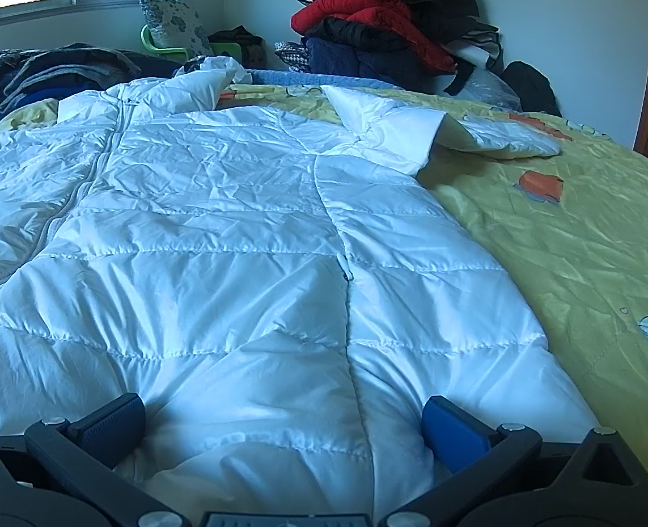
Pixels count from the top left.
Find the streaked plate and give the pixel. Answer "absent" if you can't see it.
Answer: absent
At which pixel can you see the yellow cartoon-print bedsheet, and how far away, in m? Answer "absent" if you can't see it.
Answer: column 604, row 261, 0.27 m
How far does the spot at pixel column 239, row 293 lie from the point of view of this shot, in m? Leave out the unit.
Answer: 0.18
